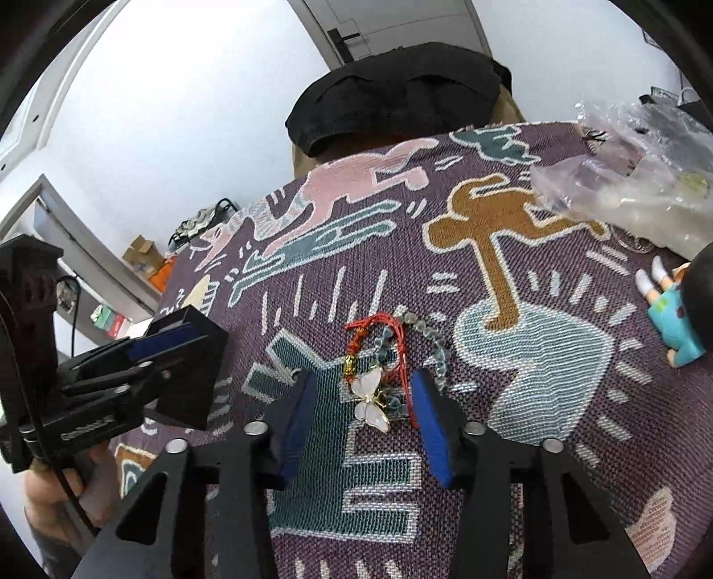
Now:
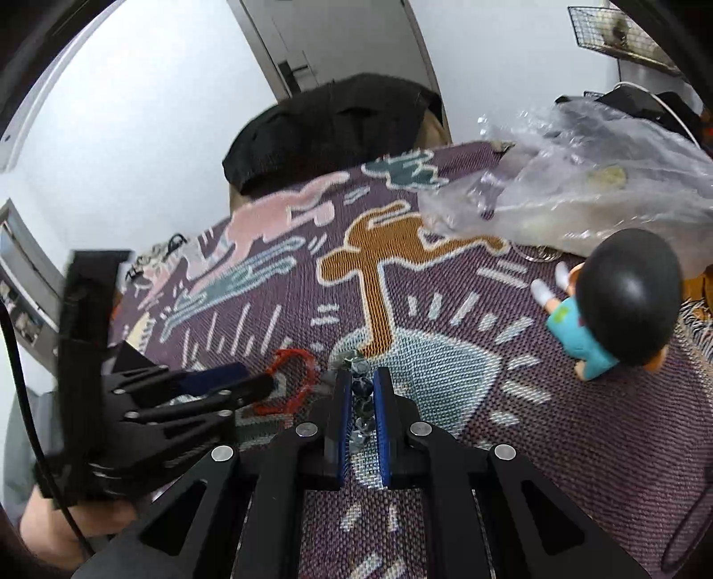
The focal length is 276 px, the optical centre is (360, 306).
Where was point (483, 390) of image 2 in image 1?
[602, 368]
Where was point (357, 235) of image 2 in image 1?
[461, 203]
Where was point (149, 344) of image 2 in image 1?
[214, 308]
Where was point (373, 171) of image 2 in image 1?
[463, 140]
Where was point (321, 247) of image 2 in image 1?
[422, 212]
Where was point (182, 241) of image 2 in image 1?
[229, 205]
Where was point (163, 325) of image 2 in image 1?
[230, 288]
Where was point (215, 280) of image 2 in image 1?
[293, 241]
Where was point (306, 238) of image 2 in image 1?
[402, 201]
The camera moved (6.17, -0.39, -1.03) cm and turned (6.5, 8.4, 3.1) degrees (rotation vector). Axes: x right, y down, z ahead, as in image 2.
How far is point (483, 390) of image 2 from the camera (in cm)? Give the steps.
Same point in image 1: (602, 368)
Lens distortion: too large to triangulate
Depth by eye ≈ 14.4 cm
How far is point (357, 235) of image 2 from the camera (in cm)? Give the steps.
Same point in image 1: (461, 203)
Lens distortion: too large to triangulate
Depth by eye ≈ 28.5 cm
